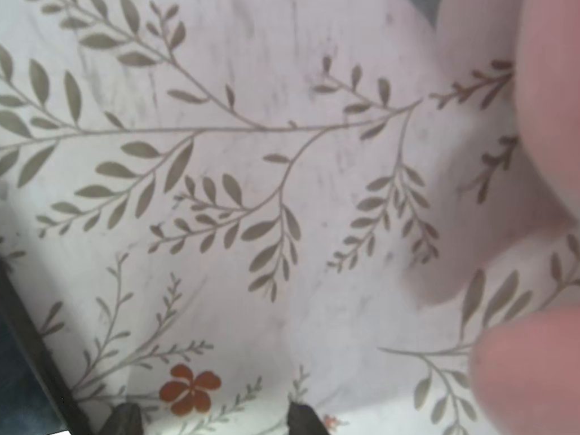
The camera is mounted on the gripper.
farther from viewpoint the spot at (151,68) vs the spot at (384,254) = spot at (384,254)
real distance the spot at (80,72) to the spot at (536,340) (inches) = 4
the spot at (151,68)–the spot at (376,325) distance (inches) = 3
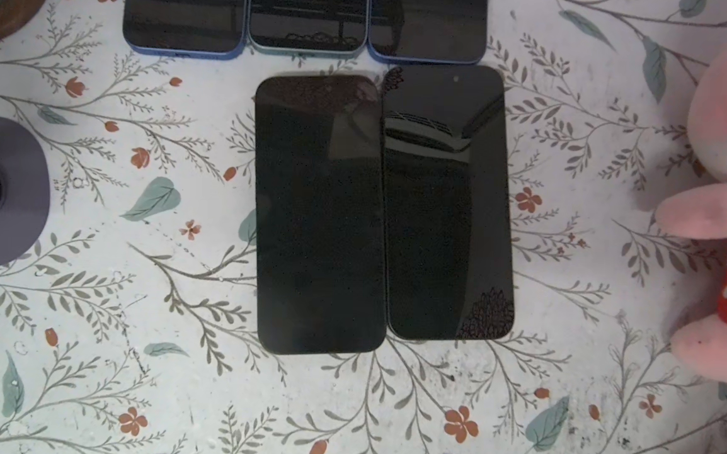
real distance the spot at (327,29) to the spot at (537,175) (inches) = 6
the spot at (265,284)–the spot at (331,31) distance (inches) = 6
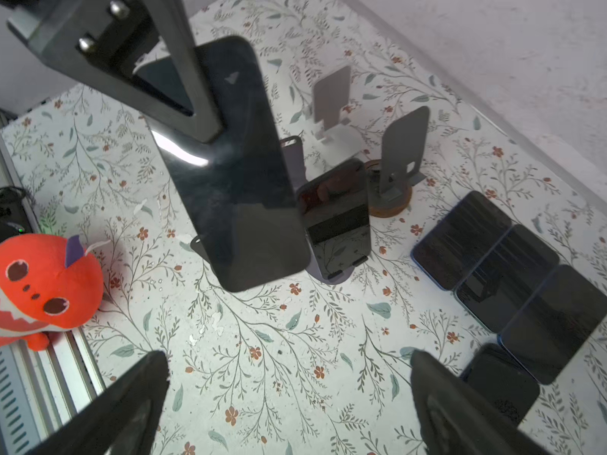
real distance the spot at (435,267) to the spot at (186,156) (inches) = 14
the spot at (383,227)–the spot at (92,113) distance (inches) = 22
